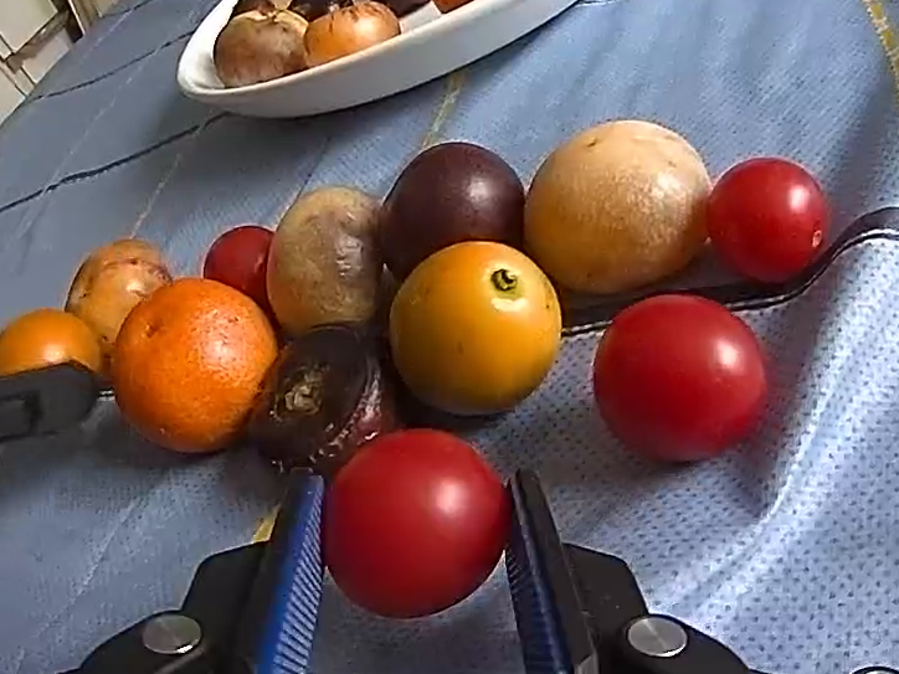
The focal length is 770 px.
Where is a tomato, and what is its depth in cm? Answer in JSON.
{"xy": [415, 521], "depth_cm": 11.3}
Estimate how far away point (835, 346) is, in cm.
12.9
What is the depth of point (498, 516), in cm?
11.8
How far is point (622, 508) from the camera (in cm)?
13.7
